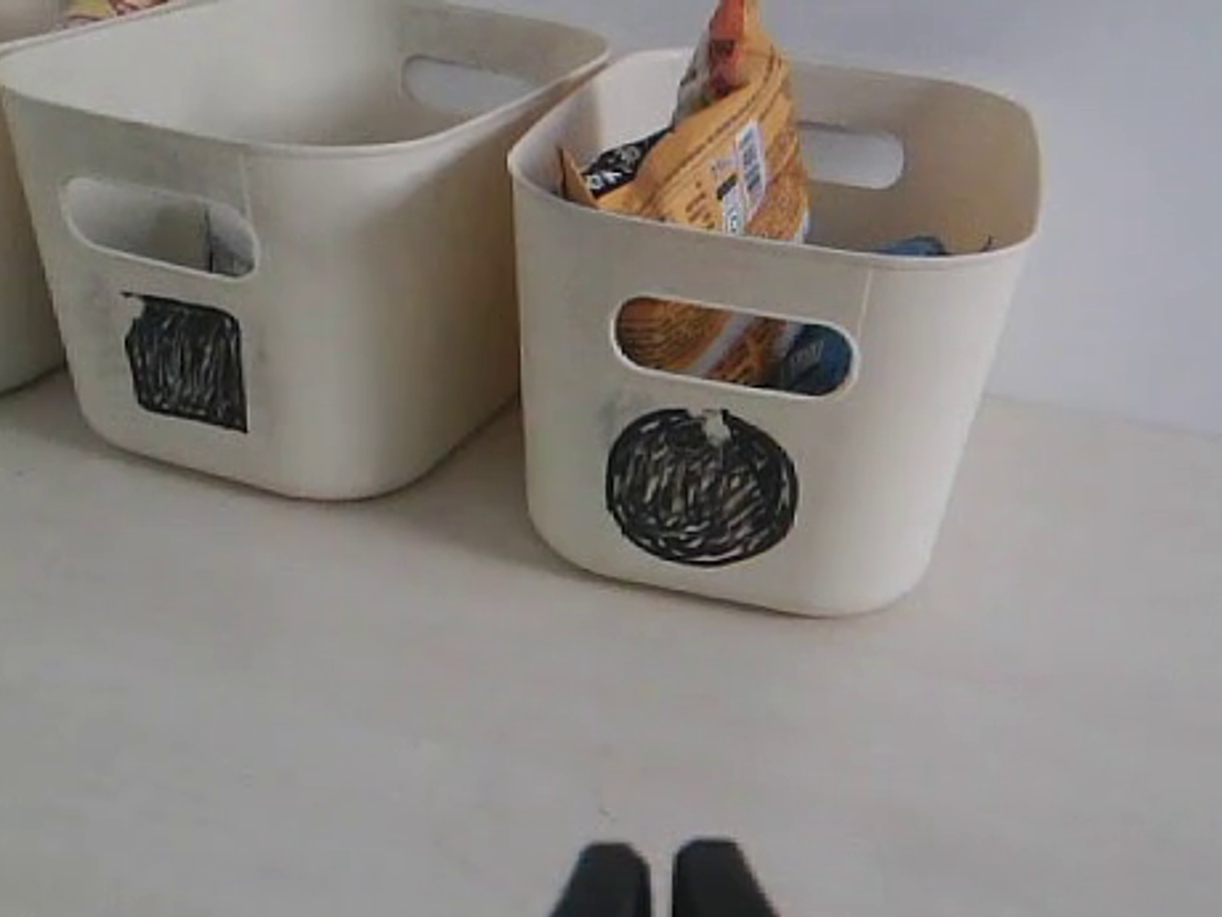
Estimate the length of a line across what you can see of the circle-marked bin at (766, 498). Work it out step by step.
Physical size ≈ 15.8 cm
Edge pixels: (523, 305), (992, 361)
Apparent size = √((992 − 523)² + (361 − 305)²) = 472 px
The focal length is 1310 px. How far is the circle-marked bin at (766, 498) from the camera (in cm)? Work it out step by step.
Depth = focal length × physical size / apparent size = 1310 × 15.8 / 472 = 43.9 cm
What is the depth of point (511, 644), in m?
0.454
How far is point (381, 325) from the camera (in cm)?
47.6
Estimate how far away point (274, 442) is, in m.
0.498
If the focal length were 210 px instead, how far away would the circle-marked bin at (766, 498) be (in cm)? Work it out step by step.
Depth = focal length × physical size / apparent size = 210 × 15.8 / 472 = 7.0 cm
